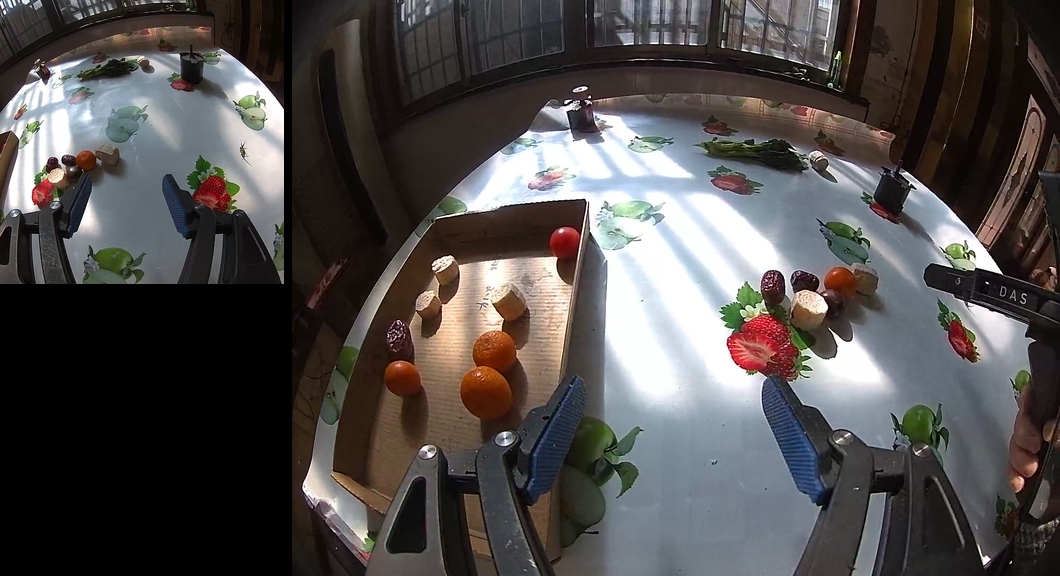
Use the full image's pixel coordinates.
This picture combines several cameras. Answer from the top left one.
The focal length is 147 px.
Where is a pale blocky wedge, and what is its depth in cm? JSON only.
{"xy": [110, 154], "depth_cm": 20.8}
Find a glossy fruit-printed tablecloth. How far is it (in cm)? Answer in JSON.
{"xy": [152, 128], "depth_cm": 25.0}
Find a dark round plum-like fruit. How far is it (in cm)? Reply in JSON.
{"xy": [74, 171], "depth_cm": 20.7}
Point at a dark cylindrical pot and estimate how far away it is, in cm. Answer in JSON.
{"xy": [192, 68], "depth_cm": 28.3}
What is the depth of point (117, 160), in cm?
21.9
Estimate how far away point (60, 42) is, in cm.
102.3
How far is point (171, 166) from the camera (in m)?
0.200
